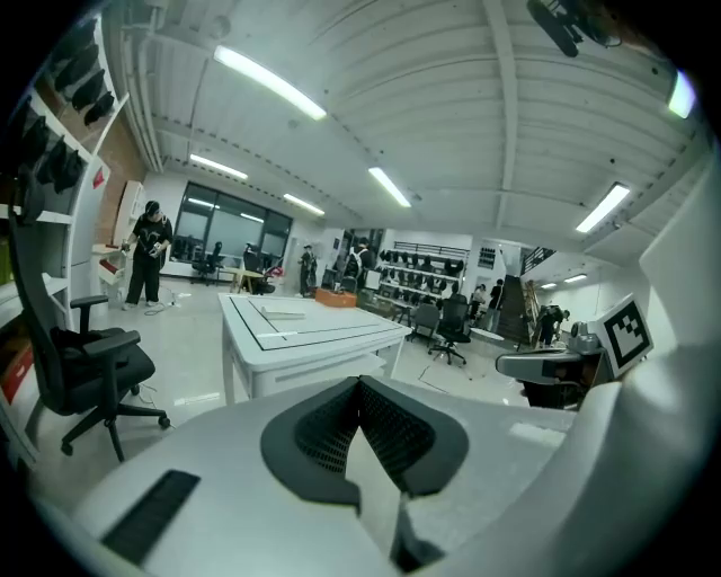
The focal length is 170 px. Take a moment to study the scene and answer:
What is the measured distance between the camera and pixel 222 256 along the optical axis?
379.1 centimetres

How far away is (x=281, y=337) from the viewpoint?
0.443 meters

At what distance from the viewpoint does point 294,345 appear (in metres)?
0.424

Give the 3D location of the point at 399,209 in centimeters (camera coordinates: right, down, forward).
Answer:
(98.5, -198.2, 386.7)

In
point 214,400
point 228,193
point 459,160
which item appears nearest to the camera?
point 214,400

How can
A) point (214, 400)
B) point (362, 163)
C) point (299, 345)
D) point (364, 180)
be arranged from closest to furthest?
point (299, 345) < point (214, 400) < point (362, 163) < point (364, 180)

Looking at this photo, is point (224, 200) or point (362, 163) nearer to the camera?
point (362, 163)

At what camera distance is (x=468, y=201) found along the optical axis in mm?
2616

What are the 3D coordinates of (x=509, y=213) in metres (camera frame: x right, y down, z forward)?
(2.837, -1.443, 2.421)

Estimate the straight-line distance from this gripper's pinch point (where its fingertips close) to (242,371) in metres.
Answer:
0.636

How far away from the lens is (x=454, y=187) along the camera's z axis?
2377 millimetres

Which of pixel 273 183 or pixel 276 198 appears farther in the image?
pixel 276 198

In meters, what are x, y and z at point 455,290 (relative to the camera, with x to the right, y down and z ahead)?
(1.944, 0.004, 3.154)

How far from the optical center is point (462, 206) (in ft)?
9.400

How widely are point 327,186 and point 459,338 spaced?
13.512ft

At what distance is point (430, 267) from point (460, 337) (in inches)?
63.08

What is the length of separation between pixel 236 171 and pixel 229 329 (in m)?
3.833

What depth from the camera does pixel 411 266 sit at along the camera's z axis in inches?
147.24

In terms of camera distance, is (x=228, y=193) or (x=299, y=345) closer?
(x=299, y=345)

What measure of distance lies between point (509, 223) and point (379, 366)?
4.010 meters

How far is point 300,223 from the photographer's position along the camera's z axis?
520.8 cm

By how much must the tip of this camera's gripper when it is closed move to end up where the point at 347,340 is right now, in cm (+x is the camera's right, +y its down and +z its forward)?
(-4.6, 11.6, 44.0)

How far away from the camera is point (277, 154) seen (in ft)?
8.127

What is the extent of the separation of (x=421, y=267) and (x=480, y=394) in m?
2.660

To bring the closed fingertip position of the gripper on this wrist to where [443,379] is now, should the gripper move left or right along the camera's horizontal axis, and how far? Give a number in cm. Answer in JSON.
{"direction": "right", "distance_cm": 108.2}

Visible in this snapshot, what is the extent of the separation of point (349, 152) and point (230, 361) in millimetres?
2977

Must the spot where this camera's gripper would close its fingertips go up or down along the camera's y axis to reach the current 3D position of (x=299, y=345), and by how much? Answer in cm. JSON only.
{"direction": "down", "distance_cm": 9.5}
